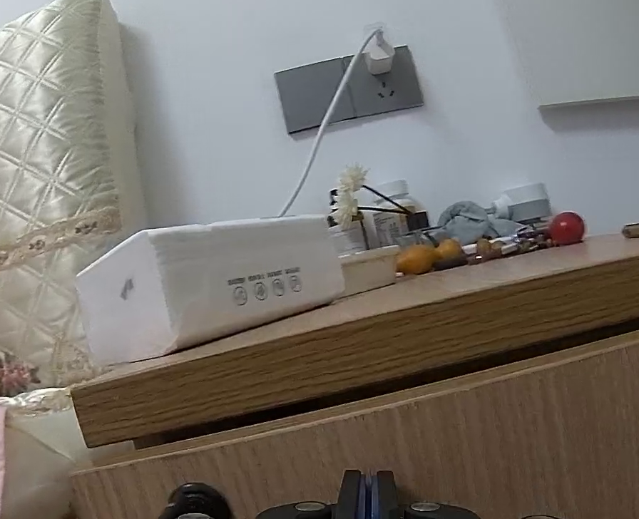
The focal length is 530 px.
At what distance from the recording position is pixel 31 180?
522mm

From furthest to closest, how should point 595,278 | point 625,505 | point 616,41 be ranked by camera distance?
point 616,41 > point 595,278 > point 625,505

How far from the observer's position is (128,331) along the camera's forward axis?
24.4 centimetres

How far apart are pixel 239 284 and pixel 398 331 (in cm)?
10.5

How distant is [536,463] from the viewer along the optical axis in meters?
0.149

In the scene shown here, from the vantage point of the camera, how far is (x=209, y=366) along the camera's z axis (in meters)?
0.184

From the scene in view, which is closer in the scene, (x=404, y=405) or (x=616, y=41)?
(x=404, y=405)

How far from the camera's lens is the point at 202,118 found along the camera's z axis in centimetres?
64.5

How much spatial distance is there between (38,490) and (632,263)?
1.059 feet

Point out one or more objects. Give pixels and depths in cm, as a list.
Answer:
- red ball (567, 225): 41.6 cm

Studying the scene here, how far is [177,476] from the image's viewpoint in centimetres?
15.6

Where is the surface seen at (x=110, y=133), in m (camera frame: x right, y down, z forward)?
(-0.237, -0.149, 0.562)

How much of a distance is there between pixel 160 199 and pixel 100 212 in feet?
0.407

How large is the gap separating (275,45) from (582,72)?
390 mm

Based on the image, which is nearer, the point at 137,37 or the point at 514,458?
the point at 514,458

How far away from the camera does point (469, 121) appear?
0.625m

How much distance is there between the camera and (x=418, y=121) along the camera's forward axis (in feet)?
2.063

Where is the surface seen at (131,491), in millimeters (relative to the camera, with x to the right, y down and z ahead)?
(-65, 74, 157)
